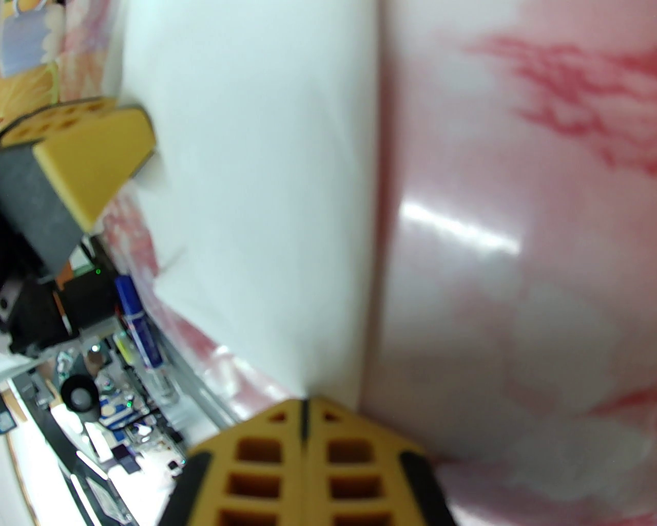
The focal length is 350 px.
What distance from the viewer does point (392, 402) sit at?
70 millimetres

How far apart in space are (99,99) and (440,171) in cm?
13.2

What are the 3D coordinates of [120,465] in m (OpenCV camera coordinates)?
(-2.163, 2.513, 2.814)

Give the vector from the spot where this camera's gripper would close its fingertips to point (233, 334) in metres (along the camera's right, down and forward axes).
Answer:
(-0.026, -0.022, 0.014)

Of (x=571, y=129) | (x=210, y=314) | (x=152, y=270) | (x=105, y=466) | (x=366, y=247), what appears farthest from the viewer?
(x=105, y=466)

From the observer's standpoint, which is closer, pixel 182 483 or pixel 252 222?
pixel 182 483

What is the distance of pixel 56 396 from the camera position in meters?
0.67

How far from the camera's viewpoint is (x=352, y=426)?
0.07 meters

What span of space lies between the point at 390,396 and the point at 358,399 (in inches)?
0.45

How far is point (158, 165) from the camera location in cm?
10.5

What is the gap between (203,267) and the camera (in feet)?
0.33

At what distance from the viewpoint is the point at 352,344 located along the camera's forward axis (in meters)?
0.07

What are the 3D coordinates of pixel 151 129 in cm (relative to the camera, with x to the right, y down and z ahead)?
(-5.1, -3.8, 9.8)

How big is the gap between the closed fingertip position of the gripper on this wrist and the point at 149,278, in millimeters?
156

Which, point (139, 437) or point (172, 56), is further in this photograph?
point (139, 437)

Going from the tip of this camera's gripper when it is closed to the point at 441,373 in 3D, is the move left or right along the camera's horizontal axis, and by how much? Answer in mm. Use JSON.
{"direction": "right", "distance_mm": 22}

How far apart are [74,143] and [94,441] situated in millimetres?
4674

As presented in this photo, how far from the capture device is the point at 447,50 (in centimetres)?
3.6

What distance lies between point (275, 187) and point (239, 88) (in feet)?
0.07

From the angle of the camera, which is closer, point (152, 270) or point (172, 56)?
point (172, 56)

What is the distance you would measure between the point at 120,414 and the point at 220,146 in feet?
14.61

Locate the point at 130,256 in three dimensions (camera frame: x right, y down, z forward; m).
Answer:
(-0.131, 0.006, 0.228)

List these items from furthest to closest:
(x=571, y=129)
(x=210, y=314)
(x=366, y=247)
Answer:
(x=210, y=314)
(x=366, y=247)
(x=571, y=129)

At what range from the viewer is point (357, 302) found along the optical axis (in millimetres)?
63

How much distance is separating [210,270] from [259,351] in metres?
0.03

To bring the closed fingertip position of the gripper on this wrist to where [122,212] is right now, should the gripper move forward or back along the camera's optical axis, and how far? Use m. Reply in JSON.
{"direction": "forward", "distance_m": 0.111}

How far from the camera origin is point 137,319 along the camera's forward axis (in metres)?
0.25
